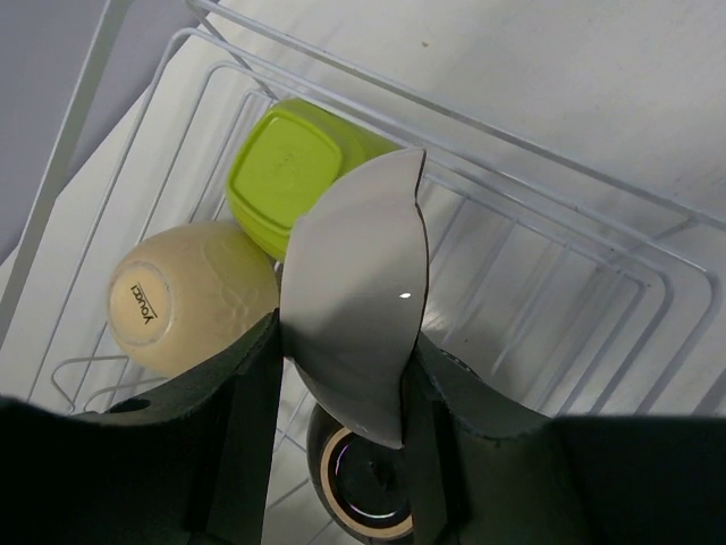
<question>What's the camera-distance offset of the surface at (76,32) beyond the surface at (378,349)? (Unit: millimetres) Roughly is fine. Say it as you would aloud.</question>
<answer>one hundred sixty-one millimetres</answer>
<question>Depth of the surface at (396,370) from the viewer? (Unit: millimetres) Roughly is fine. Say it as you would aloud.</question>
<answer>one hundred twenty-four millimetres</answer>
<question>Distance between the surface at (292,502) and the surface at (540,103) please
(Unit: millimetres) Roughly is fine. Say it as you would aloud.</question>
<answer>three hundred twelve millimetres</answer>
<question>depth from camera for the surface at (540,103)
(Unit: millimetres) Roughly is fine. Say it as you would aloud.</question>
<answer>two hundred fifty-eight millimetres</answer>
<question>depth from camera for the surface at (422,417)
(Unit: millimetres) Roughly is fine. Say it as you would aloud.</question>
<answer>one hundred millimetres</answer>
<question>i need the depth for the surface at (410,189)
(Unit: millimetres) Roughly is fine. Say it as you would aloud.</question>
<answer>one hundred twenty-five millimetres</answer>
<question>Give me the direct distance from the surface at (422,417) to the surface at (410,189). (Unit: millimetres) Roughly is fine. Say it as you would aloud.</question>
<answer>sixty-one millimetres</answer>
<question>does the surface at (292,502) exceed 580 millimetres in distance from the camera</question>
<answer>no</answer>
